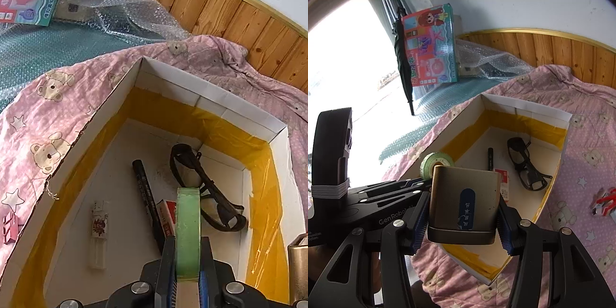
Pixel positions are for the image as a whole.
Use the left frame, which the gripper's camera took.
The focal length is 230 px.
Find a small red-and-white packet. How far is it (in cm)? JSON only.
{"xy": [167, 214], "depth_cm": 26.1}
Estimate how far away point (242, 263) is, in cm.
28.4
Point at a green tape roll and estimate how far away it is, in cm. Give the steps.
Location: (188, 229)
Opposite edges: (175, 235), (200, 235)
Size in pixels = 200 - 175 = 25 px
Real size: about 1.1 cm
Distance = focal length * real size / size in pixels = 230 * 1.1 / 25 = 10.1 cm
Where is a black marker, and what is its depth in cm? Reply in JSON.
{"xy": [145, 196], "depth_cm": 28.6}
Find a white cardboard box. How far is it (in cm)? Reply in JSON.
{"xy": [212, 98], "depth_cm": 28.6}
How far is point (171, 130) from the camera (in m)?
0.342
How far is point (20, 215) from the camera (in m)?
0.215
